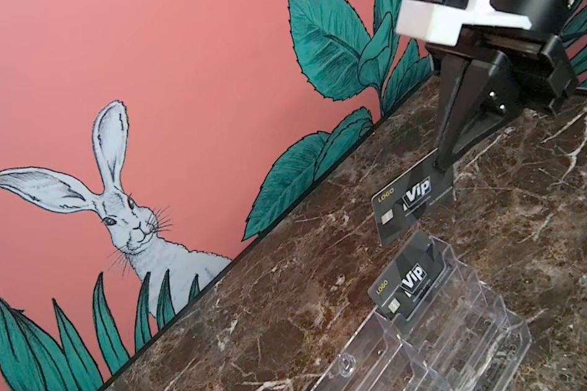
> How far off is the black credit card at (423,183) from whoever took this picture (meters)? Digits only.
0.344
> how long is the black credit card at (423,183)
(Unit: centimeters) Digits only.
7.9
